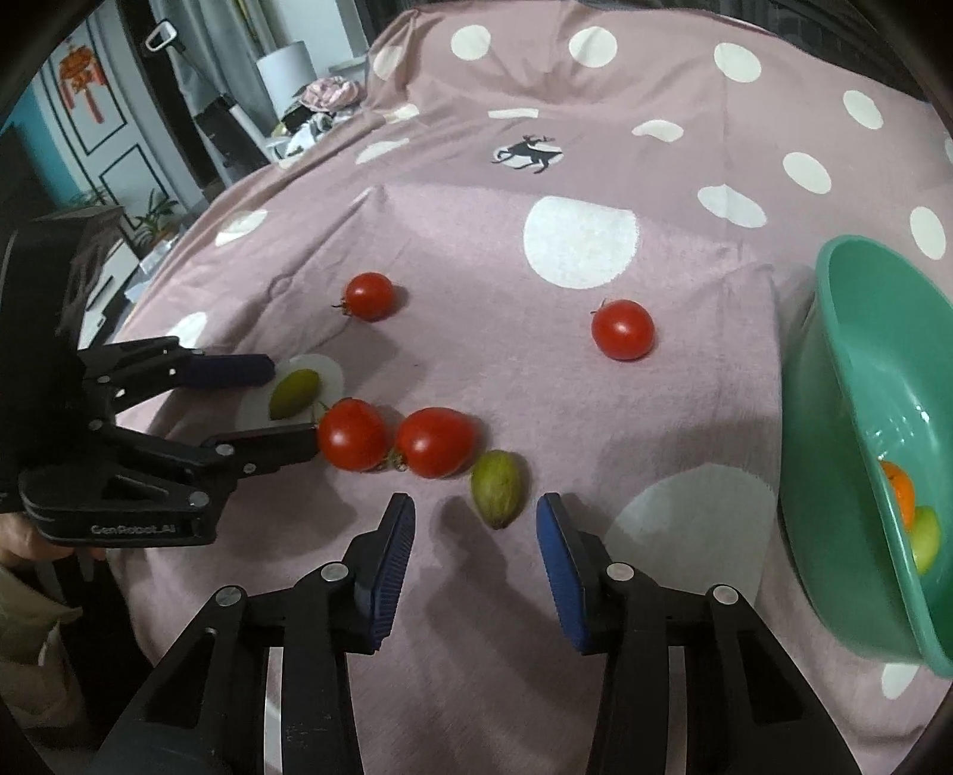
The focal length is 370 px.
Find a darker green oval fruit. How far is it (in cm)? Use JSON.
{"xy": [494, 480], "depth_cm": 12.9}
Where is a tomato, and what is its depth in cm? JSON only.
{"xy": [623, 329], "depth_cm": 15.0}
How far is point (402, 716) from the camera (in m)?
0.086
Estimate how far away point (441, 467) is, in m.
0.135
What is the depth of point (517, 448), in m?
0.149
